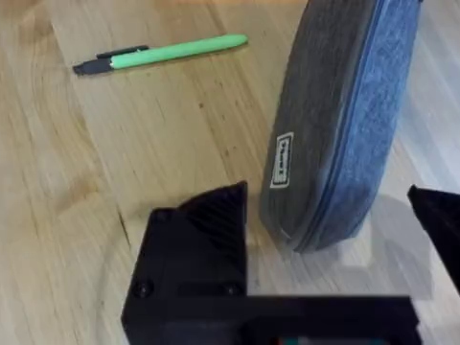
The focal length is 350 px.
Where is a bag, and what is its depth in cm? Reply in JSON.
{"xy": [351, 54], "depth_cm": 18.3}
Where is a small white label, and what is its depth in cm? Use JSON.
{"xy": [281, 180], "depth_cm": 22.8}
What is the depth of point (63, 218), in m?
0.280
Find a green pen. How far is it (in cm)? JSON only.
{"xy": [133, 57], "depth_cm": 29.0}
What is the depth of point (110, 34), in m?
0.304
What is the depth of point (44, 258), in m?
0.276
